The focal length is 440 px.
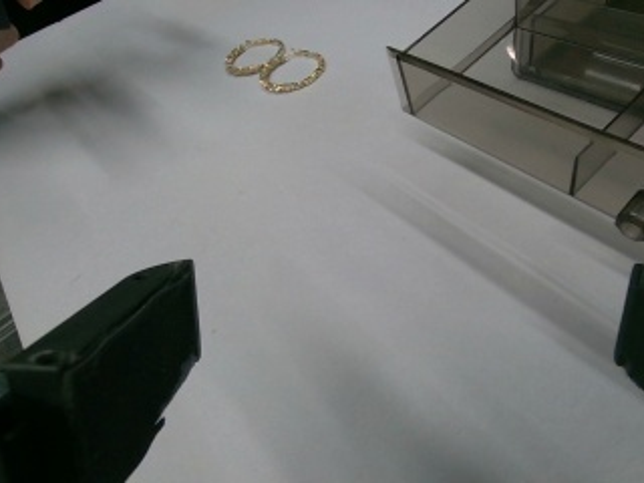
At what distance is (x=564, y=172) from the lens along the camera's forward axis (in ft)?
0.42

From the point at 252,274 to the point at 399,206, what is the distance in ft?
0.23

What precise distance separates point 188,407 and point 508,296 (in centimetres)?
12.2

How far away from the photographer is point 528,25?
19.3 cm

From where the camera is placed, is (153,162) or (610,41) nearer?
(610,41)

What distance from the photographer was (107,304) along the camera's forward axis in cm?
6.8

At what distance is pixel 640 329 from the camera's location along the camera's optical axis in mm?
76

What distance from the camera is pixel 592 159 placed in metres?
0.11

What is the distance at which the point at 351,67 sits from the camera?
0.885ft

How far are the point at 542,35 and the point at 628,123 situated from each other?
0.08m

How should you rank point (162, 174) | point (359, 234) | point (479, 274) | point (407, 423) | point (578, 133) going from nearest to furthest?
point (578, 133) → point (407, 423) → point (479, 274) → point (359, 234) → point (162, 174)

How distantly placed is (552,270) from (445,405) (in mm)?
62

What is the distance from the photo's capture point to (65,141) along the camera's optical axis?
0.32 metres

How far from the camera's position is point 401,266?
17.1cm

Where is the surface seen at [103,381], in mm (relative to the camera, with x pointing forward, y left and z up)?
(58, 28, -18)

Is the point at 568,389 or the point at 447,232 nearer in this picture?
the point at 568,389

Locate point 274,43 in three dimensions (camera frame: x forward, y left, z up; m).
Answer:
(0.318, 0.033, 0.143)
